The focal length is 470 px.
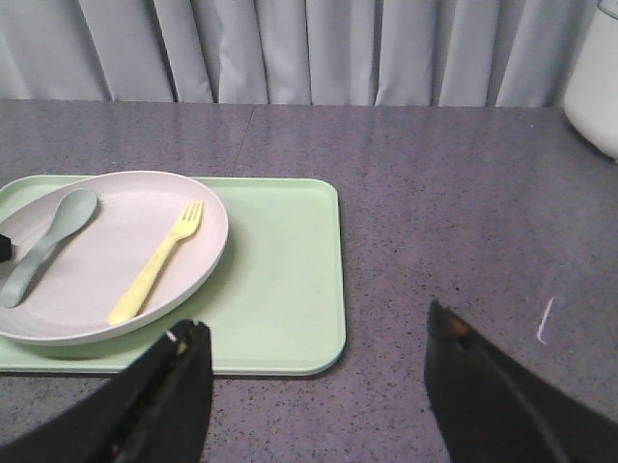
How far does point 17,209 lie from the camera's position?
476 millimetres

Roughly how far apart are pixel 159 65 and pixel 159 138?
143 millimetres

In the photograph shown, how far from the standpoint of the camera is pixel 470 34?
26.54 inches

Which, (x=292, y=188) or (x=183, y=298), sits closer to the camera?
(x=183, y=298)

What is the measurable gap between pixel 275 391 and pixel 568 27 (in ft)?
2.093

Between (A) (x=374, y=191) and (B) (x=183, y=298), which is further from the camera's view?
(A) (x=374, y=191)

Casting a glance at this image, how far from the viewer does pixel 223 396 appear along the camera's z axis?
342mm

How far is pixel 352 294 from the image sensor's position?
1.385ft

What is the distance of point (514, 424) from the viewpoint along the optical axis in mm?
70

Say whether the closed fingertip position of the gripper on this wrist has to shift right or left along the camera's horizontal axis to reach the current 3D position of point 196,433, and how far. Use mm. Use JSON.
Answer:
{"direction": "left", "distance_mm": 27}

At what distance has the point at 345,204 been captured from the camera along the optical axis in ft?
1.758

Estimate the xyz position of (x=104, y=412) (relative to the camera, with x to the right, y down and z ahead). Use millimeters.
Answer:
(-31, 30, 75)

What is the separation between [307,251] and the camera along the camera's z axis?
46.7cm

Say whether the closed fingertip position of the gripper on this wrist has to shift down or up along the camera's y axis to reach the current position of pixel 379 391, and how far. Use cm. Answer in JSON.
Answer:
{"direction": "down", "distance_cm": 9.1}

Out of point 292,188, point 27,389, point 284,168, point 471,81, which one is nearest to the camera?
point 27,389

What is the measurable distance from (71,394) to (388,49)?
58.4 cm

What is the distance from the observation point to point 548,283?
43.3 cm

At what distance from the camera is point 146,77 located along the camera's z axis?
75.0cm

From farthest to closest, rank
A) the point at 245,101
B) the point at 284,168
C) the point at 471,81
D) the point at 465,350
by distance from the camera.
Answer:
1. the point at 245,101
2. the point at 471,81
3. the point at 284,168
4. the point at 465,350

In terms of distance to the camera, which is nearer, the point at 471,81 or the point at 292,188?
the point at 292,188

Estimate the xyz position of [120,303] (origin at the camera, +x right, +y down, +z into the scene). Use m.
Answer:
(-0.157, 0.070, 0.405)

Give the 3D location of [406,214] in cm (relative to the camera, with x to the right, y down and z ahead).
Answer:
(11.0, -0.6, 52.0)

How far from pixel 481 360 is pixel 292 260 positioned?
14.64 inches

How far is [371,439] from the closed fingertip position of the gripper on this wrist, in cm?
23.3

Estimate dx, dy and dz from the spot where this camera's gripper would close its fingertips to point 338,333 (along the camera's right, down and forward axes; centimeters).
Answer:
(2.3, 5.8, 26.3)

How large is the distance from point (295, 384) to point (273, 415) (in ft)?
0.092

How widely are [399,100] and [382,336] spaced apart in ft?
1.522
